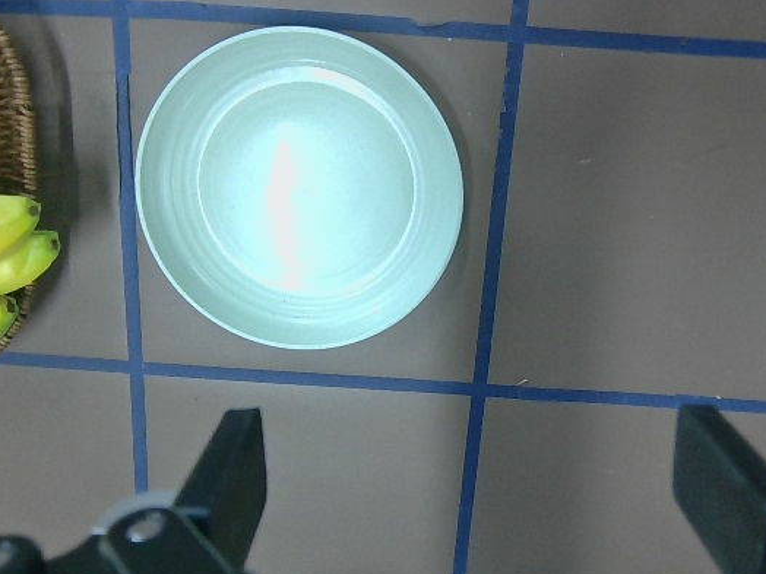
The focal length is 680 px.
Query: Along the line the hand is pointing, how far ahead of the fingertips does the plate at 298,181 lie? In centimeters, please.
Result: Still 27.8 cm.
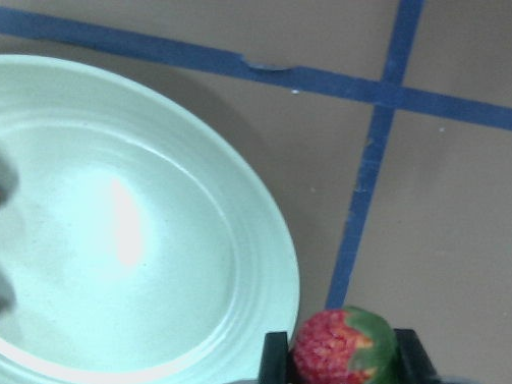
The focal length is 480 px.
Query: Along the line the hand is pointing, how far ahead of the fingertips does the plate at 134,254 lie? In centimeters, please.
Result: Still 4.7 cm.
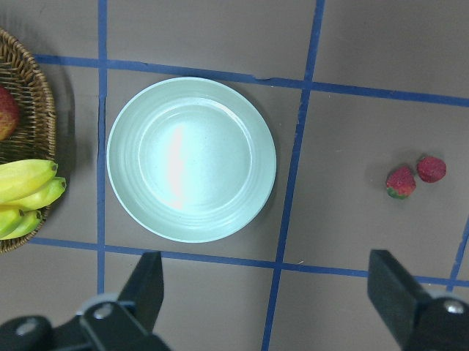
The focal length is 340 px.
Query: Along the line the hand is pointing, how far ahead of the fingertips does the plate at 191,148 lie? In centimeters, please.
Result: Still 26.1 cm.
